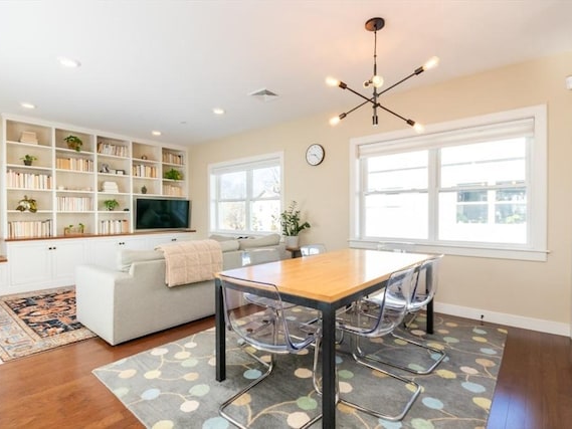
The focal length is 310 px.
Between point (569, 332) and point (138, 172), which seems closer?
point (569, 332)

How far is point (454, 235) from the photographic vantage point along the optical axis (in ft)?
11.6

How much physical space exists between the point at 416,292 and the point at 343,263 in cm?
73

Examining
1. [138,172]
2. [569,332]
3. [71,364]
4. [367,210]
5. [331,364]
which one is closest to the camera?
[331,364]

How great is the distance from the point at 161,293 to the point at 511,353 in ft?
10.1

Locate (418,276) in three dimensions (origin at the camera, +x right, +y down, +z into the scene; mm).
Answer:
(1012, 476, 2389)

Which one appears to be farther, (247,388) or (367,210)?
(367,210)

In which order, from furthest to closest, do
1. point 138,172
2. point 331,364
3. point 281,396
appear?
1. point 138,172
2. point 281,396
3. point 331,364

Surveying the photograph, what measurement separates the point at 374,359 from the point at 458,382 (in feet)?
1.90

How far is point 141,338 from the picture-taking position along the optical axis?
113 inches

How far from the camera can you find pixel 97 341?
110 inches

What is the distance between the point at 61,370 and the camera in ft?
7.45

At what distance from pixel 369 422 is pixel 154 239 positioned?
5.38m

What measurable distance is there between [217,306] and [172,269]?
995mm

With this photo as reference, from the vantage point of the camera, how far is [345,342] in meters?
2.75

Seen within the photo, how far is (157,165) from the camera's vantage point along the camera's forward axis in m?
6.46

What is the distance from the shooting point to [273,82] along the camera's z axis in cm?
350

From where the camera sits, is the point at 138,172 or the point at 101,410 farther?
the point at 138,172

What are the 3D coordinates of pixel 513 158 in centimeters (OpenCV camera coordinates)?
(233, -58, 322)

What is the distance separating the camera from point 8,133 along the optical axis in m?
4.77

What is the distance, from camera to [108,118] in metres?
4.76

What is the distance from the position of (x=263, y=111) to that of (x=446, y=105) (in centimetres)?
236

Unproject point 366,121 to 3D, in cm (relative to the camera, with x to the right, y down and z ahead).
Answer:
(106, -124, 413)
